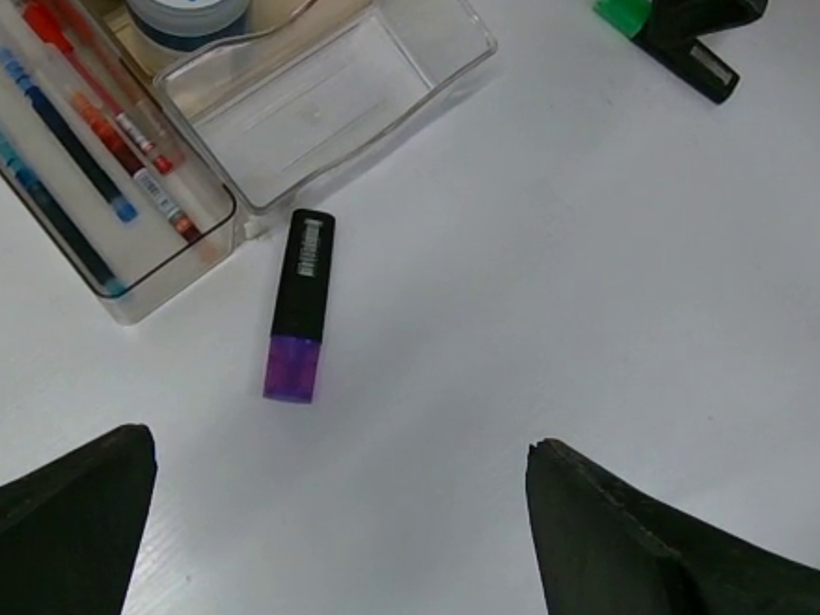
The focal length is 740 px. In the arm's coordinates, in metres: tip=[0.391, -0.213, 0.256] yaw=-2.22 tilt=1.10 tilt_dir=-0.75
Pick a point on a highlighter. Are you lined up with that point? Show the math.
Highlighter: at (297, 332)
Spot straight below the gripper: (268, 492)
Gap right in the image: about 0.011 m
Gap up in the image: about 0.081 m
Image right, in the arm's axes = (cos(yaw), sin(yaw)) = (cos(-2.22), sin(-2.22)) = (-0.605, -0.797)
Image up, in the arm's axes = (-sin(yaw), cos(yaw)) = (0.797, -0.605)
Move = gap right * image right + gap up * image up = 0.011 * (-0.605, -0.797) + 0.081 * (0.797, -0.605) = (0.058, -0.058) m
Target = tip + move = (0.391, -0.213) + (0.058, -0.058) = (0.449, -0.271) m
Length of the move = sqrt(0.058^2 + (-0.058)^2) = 0.082 m
Lined up (within 0.02 m)? 0.082 >= 0.02, so no
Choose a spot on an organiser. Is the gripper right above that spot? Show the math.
Organiser: at (144, 153)
Spot straight below the gripper: (268, 492)
Gap right in the image: about -0.073 m
Gap up in the image: about 0.178 m
Image right, in the arm's axes = (cos(yaw), sin(yaw)) = (cos(-2.22), sin(-2.22)) = (-0.605, -0.797)
Image up, in the arm's axes = (-sin(yaw), cos(yaw)) = (0.797, -0.605)
Move = gap right * image right + gap up * image up = -0.073 * (-0.605, -0.797) + 0.178 * (0.797, -0.605) = (0.186, -0.050) m
Target = tip + move = (0.391, -0.213) + (0.186, -0.050) = (0.577, -0.263) m
Length of the move = sqrt(0.186^2 + (-0.050)^2) = 0.193 m
Lined up (within 0.02 m)? 0.193 >= 0.02, so no
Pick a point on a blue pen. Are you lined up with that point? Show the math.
Blue pen: at (2, 53)
Spot straight below the gripper: (268, 492)
Gap right in the image: about -0.151 m
Gap up in the image: about 0.230 m
Image right, in the arm's axes = (cos(yaw), sin(yaw)) = (cos(-2.22), sin(-2.22)) = (-0.605, -0.797)
Image up, in the arm's axes = (-sin(yaw), cos(yaw)) = (0.797, -0.605)
Move = gap right * image right + gap up * image up = -0.151 * (-0.605, -0.797) + 0.230 * (0.797, -0.605) = (0.275, -0.019) m
Target = tip + move = (0.391, -0.213) + (0.275, -0.019) = (0.666, -0.232) m
Length of the move = sqrt(0.275^2 + (-0.019)^2) = 0.276 m
Lined up (within 0.02 m)? 0.276 >= 0.02, so no
